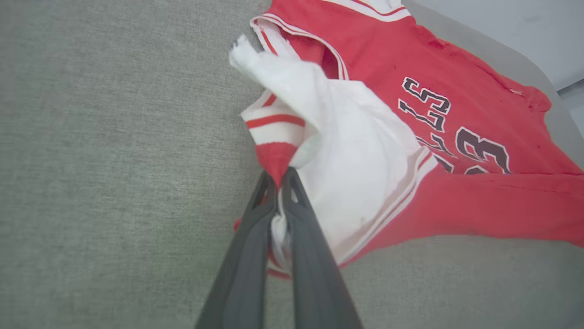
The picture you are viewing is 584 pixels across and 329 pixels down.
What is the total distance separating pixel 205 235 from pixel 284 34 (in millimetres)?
184

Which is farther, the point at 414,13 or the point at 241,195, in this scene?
the point at 414,13

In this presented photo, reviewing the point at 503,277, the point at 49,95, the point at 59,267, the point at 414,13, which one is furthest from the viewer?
the point at 414,13

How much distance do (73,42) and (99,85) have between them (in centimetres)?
4.3

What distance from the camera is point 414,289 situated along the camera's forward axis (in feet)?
0.57

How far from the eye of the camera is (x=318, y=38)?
0.21m

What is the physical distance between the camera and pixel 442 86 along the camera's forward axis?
0.861 feet

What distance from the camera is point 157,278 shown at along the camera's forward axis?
124mm

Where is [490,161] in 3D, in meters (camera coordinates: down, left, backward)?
(0.006, -0.224, -0.243)

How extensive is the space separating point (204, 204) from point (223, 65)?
111 mm

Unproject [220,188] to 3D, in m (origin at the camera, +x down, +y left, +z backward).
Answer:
(0.022, 0.047, -0.149)

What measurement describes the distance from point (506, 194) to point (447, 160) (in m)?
0.07

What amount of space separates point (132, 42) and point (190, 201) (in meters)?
0.13

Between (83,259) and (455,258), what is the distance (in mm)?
277

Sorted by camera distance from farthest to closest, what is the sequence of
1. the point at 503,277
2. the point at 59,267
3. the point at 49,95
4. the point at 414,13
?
the point at 414,13 > the point at 503,277 > the point at 49,95 > the point at 59,267

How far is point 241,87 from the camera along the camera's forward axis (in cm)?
17.8

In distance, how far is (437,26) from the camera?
33.6 centimetres

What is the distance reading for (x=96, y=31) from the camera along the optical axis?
160 mm

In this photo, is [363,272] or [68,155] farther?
[363,272]

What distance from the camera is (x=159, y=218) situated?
0.13 m

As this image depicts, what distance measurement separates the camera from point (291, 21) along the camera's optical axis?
213 millimetres

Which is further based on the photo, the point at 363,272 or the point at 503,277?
the point at 503,277

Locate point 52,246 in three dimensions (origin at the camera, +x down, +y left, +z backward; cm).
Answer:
(4.9, 12.9, -11.3)
